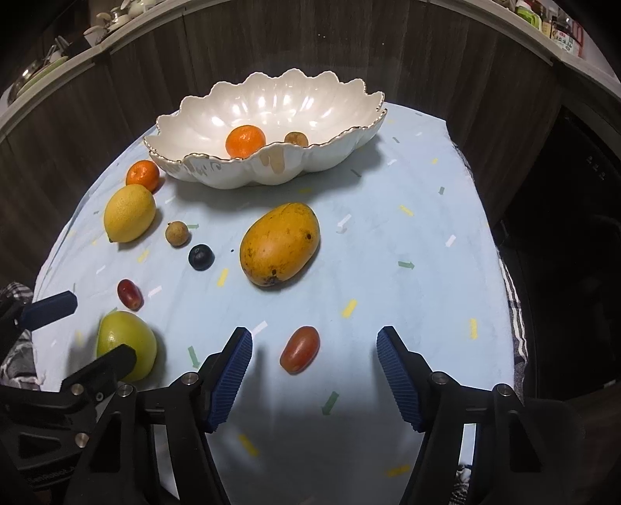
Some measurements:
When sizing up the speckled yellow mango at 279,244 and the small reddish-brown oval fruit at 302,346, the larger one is the speckled yellow mango.
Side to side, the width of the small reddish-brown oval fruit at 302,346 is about 2 cm.
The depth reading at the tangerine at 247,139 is 22 cm.
